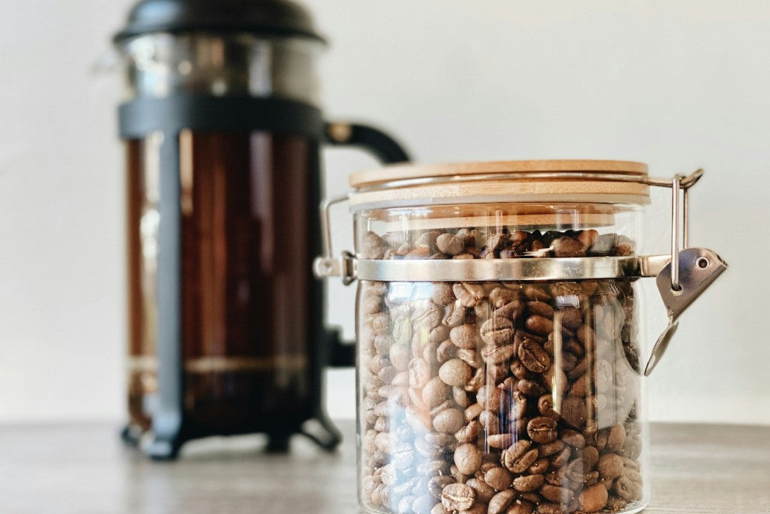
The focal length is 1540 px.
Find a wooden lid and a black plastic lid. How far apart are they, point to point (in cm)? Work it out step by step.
Wooden lid: at (499, 183), depth ≈ 56.2 cm
Black plastic lid: at (219, 7), depth ≈ 73.1 cm
Gap across the image ≈ 15.6 cm
Depth gap = 73.1 - 56.2 = 16.9 cm
Total distance = √(gap across the image² + depth gap²) = √(15.6² + 16.9²) = 23.0 cm
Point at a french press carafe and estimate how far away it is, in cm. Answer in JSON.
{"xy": [226, 215], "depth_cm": 73.9}
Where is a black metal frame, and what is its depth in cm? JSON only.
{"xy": [169, 245], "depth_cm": 73.3}
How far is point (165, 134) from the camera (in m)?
0.733
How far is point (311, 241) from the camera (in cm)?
76.5
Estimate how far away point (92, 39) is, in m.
0.923
